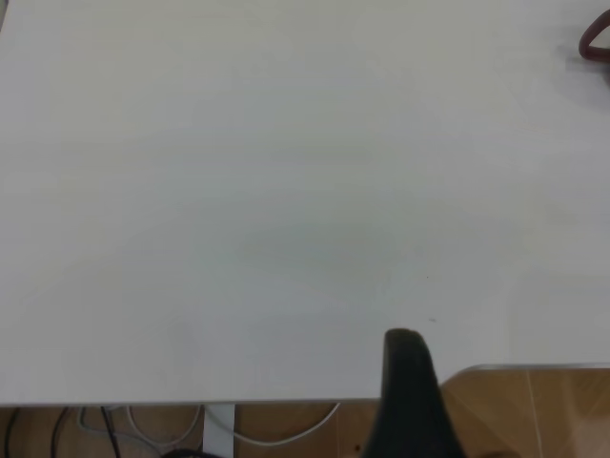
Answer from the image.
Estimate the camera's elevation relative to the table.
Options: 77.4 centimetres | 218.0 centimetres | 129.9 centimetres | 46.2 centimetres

46.2 centimetres

